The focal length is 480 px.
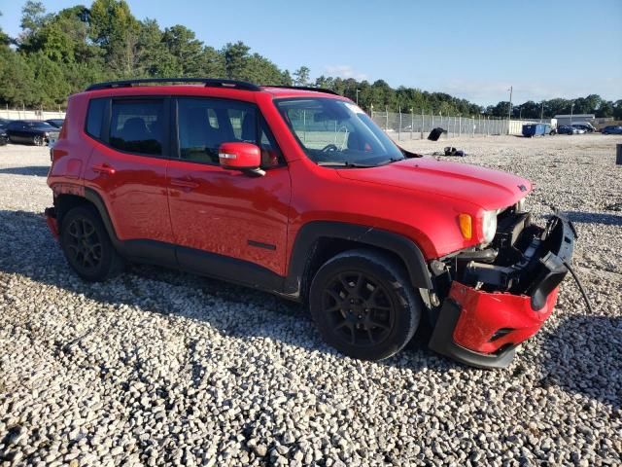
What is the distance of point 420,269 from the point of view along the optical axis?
308cm

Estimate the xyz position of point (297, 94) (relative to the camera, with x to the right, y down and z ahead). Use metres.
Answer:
(-0.11, -1.18, 4.11)

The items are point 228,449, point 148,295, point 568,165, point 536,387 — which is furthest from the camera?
point 568,165

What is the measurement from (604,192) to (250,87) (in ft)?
34.5

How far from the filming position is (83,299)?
457 centimetres

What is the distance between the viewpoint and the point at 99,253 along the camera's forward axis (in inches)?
190

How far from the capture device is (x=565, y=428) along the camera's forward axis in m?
2.78

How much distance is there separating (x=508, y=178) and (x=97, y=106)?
12.7 ft

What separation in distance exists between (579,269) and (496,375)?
289cm

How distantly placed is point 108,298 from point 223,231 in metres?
1.53

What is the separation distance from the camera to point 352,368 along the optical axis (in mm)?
3383

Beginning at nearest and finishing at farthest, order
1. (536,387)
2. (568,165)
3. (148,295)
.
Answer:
(536,387) → (148,295) → (568,165)

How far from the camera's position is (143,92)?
444 centimetres

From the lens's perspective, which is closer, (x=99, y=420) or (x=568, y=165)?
(x=99, y=420)

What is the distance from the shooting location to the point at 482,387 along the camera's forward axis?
10.4 ft

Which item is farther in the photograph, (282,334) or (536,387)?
(282,334)

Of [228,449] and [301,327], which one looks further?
[301,327]

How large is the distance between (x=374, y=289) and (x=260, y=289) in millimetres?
1016

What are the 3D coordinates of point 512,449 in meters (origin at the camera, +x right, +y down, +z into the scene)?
(1.10, 1.17, 2.61)

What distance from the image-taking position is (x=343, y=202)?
130 inches

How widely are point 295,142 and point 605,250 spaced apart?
4.96m

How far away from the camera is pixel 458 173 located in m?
3.74

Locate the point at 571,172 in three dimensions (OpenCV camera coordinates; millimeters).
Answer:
(8347, -1943, 15375)
